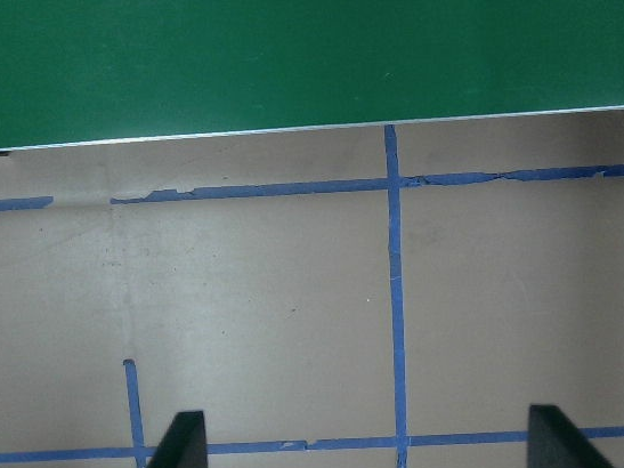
Q: What's the depth to point (x=82, y=412)? Report lengths in cm. Roughly is fine.
A: 50 cm
Q: Depth reading at point (x=18, y=160)? Report lengths in cm. Roughly is fine.
A: 47 cm
Q: distance camera point (x=50, y=8)
Report lengths in cm. Roughly is fine.
A: 38 cm
Q: From where the camera is, is point (x=15, y=21) the more distant one compared to point (x=446, y=398)?
A: no
Q: Checking: how far is point (x=472, y=236) from my camera right now? Report lengths in cm. Roughly is fine.
A: 46 cm
Q: Kindly provide the distance between point (x=50, y=8) and point (x=446, y=398). Report lengths in cm. Roughly is fine.
A: 45 cm
Q: Kindly provide the distance between point (x=472, y=236) and point (x=82, y=412). Report lengths in cm. Roughly is fine.
A: 39 cm
Q: Looking at this photo, what's the depth of point (x=609, y=178)? Report lengths in cm. Roughly is fine.
A: 45 cm
